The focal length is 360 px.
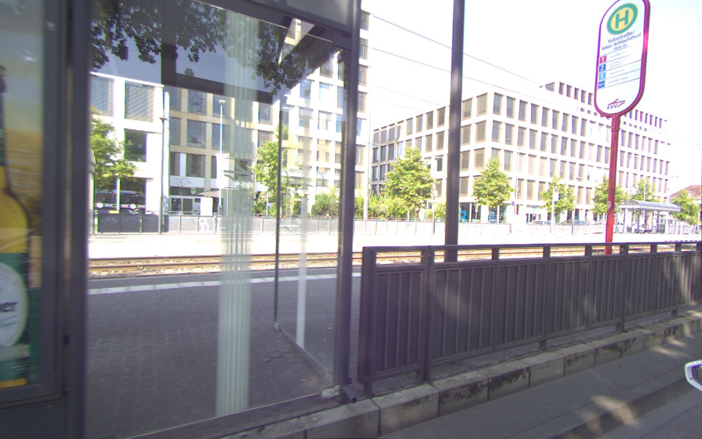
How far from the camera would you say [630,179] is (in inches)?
2382

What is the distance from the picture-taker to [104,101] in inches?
62.3

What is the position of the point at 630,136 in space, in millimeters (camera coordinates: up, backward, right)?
(16084, -70642, 54249)

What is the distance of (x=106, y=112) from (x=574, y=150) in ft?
237

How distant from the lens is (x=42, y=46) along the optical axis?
1.52 metres

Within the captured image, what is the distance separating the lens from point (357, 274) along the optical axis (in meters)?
6.22

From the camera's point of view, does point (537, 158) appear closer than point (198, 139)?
No

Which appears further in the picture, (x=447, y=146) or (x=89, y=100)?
(x=447, y=146)

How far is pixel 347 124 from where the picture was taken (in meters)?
2.23

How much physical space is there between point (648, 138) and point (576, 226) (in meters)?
63.7

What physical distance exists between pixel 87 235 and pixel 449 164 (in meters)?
2.40

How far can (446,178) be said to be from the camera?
2.97 meters

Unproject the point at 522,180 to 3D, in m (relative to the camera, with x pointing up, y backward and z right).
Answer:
(6.05, -54.84, 25.69)

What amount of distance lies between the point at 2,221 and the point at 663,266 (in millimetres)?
6158

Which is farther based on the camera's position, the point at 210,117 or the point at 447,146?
the point at 447,146

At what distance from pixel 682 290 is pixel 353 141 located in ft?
17.5

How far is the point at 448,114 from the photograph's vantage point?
9.48 ft

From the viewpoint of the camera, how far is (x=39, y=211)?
1.52 metres

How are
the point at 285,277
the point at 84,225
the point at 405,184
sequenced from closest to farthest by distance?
the point at 84,225
the point at 285,277
the point at 405,184

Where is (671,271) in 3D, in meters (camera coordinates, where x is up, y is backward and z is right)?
(-0.62, -4.74, 4.19)

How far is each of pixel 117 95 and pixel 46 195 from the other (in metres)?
0.51

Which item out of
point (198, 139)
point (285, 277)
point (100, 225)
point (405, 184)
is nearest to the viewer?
point (100, 225)

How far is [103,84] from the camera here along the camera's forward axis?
1.64 m
